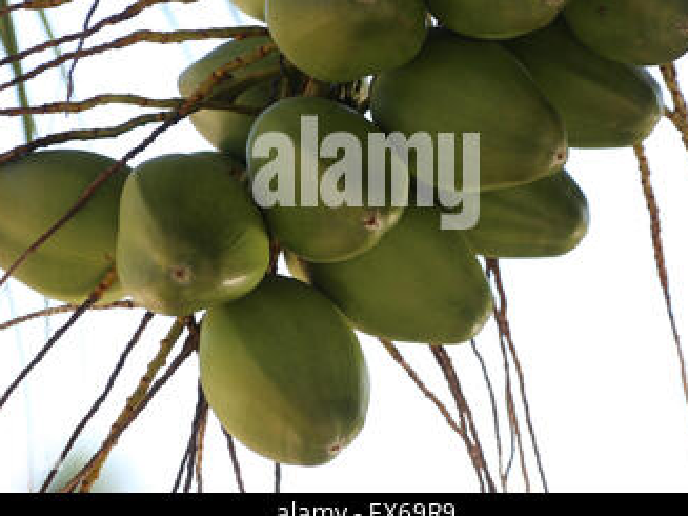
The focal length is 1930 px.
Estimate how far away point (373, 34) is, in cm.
205.7
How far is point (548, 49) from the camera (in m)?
2.228
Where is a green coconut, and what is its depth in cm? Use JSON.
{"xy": [409, 283], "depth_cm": 215.2}
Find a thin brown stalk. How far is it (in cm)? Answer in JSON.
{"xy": [668, 300], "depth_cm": 227.1}
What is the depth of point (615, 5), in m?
2.156
